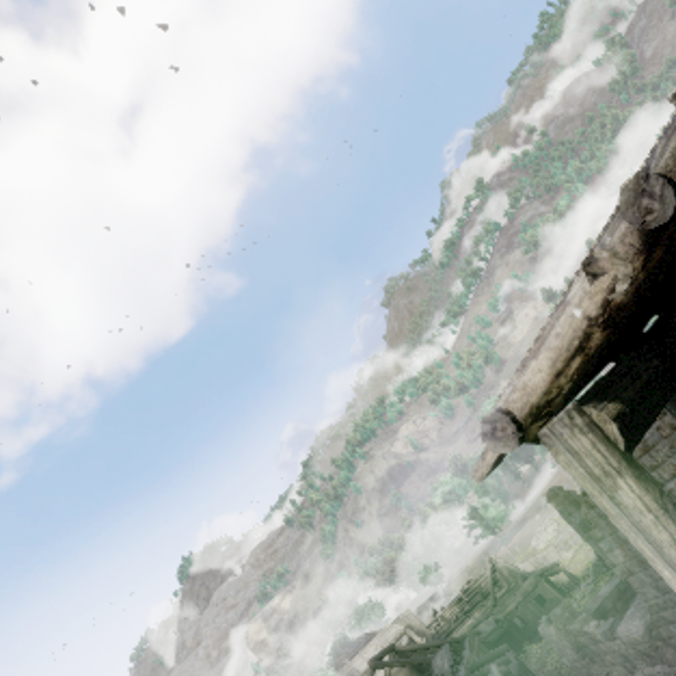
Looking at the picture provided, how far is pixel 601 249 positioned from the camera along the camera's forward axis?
427cm

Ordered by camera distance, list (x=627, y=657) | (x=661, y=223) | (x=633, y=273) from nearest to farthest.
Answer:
1. (x=661, y=223)
2. (x=633, y=273)
3. (x=627, y=657)

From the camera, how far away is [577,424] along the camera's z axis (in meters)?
4.67

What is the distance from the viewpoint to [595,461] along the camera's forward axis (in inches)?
181

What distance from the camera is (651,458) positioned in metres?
18.3

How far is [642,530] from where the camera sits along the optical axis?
176 inches

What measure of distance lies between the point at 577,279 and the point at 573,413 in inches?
36.6

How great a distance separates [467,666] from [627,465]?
33.3m

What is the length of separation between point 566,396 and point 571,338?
471 mm

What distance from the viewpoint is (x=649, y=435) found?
58.8ft

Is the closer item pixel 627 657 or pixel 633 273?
pixel 633 273

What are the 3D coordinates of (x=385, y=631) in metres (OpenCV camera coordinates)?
(5.16, 30.16, 68.35)

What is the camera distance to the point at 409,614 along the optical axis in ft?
221

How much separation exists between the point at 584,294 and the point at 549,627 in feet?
85.0

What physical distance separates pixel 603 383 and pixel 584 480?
100 cm

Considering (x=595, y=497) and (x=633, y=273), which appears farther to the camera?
(x=595, y=497)

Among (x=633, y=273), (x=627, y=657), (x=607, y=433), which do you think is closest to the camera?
(x=633, y=273)

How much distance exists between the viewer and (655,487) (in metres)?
4.56

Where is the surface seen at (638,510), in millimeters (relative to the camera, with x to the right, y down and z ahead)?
(2039, 1172, 4477)

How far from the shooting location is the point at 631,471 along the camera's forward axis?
14.9 feet

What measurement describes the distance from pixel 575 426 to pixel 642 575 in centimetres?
1937

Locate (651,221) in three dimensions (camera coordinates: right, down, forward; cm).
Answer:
(180, -65, 390)

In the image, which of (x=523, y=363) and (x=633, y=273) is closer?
(x=633, y=273)
